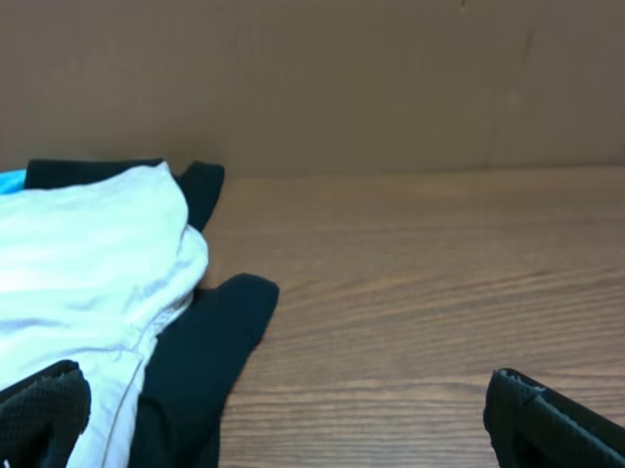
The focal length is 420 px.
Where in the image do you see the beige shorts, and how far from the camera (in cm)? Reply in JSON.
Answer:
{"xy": [13, 299], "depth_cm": 27.9}

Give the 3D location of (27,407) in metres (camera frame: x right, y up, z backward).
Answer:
(-0.051, -0.031, -0.071)

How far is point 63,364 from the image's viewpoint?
0.282 feet

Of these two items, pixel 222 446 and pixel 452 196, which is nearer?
pixel 222 446

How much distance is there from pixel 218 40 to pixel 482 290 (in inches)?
15.84

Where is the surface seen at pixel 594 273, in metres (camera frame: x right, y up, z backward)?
(0.272, -0.038, -0.421)

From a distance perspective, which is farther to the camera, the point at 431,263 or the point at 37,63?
the point at 37,63

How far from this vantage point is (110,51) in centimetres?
48.7

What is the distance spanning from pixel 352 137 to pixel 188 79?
22.9cm

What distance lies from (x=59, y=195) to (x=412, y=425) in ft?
1.433

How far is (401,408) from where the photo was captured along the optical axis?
0.282 metres

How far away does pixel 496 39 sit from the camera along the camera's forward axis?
0.541 meters

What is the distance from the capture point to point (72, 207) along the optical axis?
0.425m

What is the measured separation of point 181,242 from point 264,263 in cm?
9.0

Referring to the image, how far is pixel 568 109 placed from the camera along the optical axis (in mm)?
613

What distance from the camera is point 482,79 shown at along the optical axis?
22.45 inches

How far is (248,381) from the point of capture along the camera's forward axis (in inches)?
11.60

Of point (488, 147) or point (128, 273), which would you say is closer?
point (128, 273)
